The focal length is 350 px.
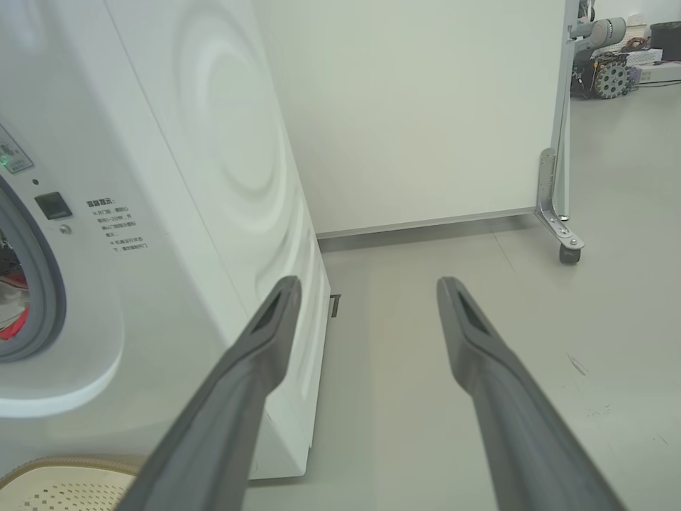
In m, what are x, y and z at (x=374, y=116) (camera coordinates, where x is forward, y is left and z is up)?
(0.829, -0.077, 0.323)

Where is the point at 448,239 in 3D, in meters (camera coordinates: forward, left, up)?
(1.030, -0.318, 0.048)

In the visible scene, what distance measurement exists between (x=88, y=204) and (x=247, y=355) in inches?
10.28

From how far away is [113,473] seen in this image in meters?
0.44

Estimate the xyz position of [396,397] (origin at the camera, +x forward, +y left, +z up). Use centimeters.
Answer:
(60.4, -9.8, -25.5)

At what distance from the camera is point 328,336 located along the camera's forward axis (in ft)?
2.53

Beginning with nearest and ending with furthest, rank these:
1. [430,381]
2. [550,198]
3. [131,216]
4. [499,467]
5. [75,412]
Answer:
[499,467], [131,216], [75,412], [430,381], [550,198]

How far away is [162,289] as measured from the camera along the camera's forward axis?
0.31 meters

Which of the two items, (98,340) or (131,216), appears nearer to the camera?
(131,216)

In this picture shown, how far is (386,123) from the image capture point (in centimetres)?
83.8

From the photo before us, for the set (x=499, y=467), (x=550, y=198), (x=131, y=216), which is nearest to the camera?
(x=499, y=467)

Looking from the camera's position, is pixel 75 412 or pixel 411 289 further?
pixel 411 289

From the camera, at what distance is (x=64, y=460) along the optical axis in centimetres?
45.1

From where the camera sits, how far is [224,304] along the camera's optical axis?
0.34 metres

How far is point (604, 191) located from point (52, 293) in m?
1.38

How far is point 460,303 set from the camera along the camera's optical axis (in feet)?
0.32

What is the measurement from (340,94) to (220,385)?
83.6 cm

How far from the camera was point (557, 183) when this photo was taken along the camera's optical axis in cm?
88.8

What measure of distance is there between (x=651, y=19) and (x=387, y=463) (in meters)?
3.49

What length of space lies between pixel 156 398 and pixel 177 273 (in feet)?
0.63

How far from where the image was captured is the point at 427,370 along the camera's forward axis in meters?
0.64

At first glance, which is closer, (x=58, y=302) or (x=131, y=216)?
(x=131, y=216)

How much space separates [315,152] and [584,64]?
2228 millimetres
